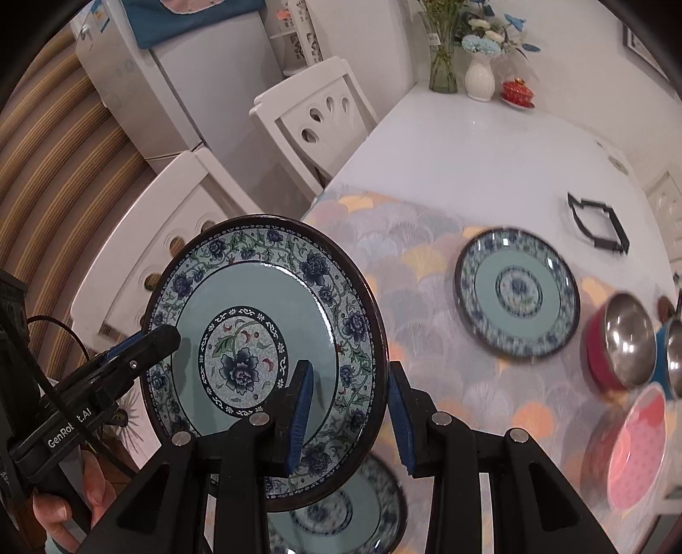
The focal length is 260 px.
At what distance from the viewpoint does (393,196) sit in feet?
1.24

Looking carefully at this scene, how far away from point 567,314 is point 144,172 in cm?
159.8

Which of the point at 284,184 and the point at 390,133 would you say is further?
the point at 284,184

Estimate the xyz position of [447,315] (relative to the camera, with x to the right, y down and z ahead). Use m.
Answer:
(0.116, 0.015, 0.274)

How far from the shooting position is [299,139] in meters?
0.46

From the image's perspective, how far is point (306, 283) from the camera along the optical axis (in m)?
0.14

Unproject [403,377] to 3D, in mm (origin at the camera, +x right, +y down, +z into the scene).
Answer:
(26, 32, 106)

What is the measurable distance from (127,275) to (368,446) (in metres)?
0.38

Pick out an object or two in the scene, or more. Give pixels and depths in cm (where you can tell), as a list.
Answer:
- pink bowl (635, 448)
- patterned mat (405, 239): 32.8 cm

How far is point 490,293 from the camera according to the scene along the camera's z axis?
0.886ft

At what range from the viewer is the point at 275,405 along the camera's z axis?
0.09 meters

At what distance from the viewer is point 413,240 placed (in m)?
0.32

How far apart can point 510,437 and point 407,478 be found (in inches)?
7.51

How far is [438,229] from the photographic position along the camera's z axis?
1.065ft

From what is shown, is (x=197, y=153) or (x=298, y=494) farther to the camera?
(x=197, y=153)

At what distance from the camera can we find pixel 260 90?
0.72 metres

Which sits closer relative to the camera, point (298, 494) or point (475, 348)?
point (298, 494)

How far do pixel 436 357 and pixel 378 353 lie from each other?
0.545 feet
